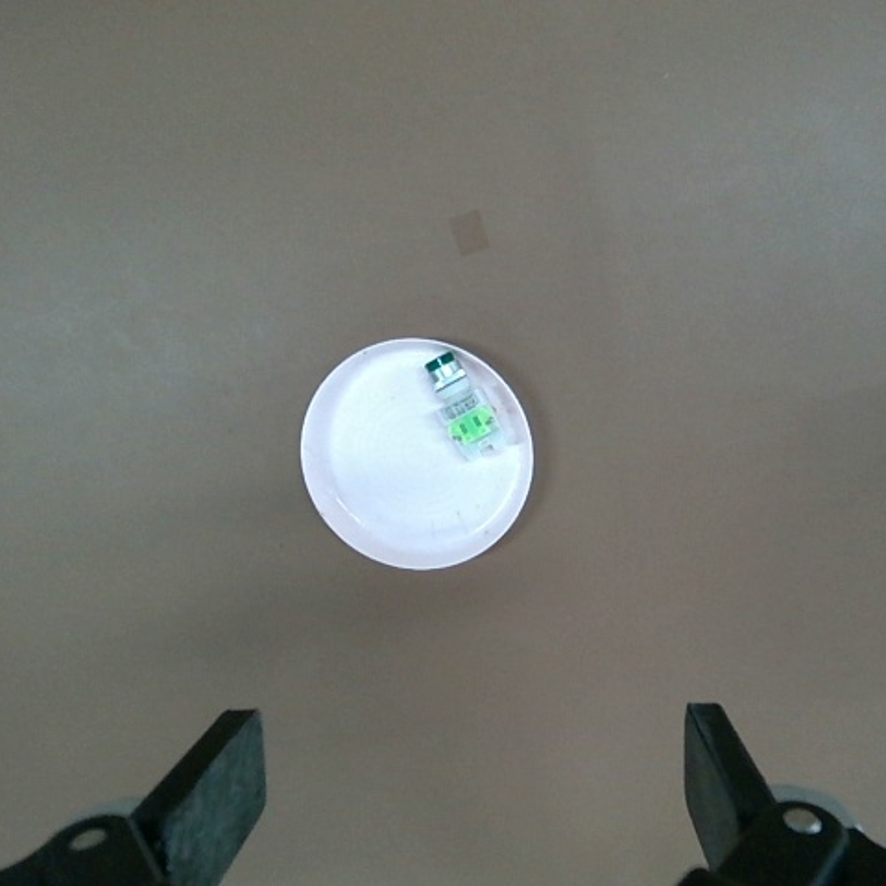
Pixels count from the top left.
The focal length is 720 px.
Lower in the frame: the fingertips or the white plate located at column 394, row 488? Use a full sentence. The fingertips are lower in the frame.
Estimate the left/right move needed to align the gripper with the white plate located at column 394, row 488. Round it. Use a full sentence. The lateral move that lines the hand up with the white plate located at column 394, row 488 is 10 cm left.
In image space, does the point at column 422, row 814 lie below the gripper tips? Yes.
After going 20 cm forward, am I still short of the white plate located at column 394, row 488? yes
